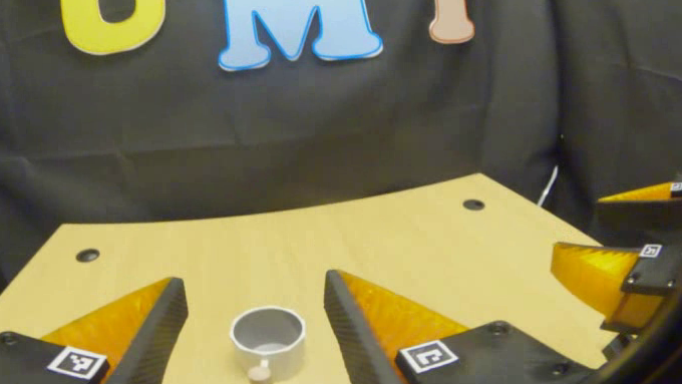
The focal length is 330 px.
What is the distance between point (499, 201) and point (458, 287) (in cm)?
36.5

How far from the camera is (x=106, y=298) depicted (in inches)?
17.08

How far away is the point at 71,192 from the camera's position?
62.6 centimetres

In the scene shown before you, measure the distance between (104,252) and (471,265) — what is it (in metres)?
0.751

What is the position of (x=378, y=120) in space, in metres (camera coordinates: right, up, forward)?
(0.097, 0.191, 0.767)

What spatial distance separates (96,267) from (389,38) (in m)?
0.878

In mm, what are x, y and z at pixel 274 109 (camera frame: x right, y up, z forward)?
(-147, 209, 686)

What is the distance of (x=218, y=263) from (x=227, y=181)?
244 millimetres

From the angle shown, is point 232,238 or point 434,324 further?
point 232,238

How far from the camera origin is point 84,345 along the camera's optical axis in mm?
68

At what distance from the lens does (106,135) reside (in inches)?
23.49

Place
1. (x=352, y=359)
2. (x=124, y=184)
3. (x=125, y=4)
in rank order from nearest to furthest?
1. (x=352, y=359)
2. (x=125, y=4)
3. (x=124, y=184)

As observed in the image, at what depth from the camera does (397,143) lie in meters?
0.811

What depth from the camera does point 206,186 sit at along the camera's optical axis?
2.359 ft

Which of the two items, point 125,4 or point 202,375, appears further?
point 125,4

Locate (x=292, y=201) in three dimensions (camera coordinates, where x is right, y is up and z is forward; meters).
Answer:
(-0.119, -0.026, 0.794)

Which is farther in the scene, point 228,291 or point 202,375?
point 228,291

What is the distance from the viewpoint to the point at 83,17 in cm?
44.5

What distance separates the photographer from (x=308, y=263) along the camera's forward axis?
0.593 metres

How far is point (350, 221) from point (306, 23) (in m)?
0.511

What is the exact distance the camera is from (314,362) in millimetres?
386

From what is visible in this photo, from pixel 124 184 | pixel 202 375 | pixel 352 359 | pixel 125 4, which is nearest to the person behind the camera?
pixel 352 359

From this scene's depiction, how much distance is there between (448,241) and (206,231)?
0.529 m
